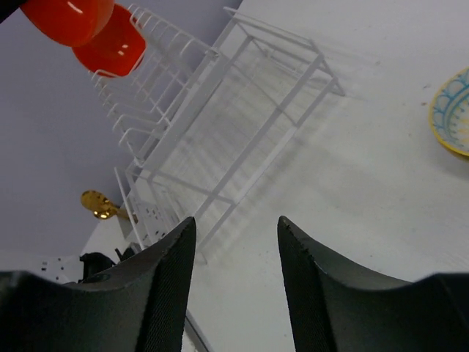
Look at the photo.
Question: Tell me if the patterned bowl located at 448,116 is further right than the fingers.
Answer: yes

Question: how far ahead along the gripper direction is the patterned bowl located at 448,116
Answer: 0.185m

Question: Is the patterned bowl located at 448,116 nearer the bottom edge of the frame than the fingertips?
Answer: no

